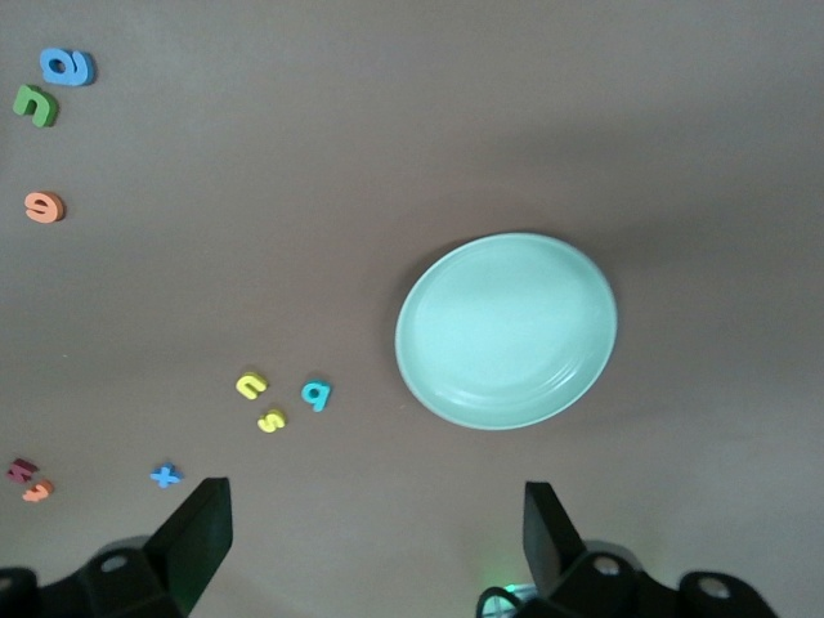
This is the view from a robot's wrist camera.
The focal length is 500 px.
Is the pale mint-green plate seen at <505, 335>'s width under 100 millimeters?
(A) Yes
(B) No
B
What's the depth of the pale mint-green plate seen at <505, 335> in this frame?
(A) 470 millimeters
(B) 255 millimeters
A
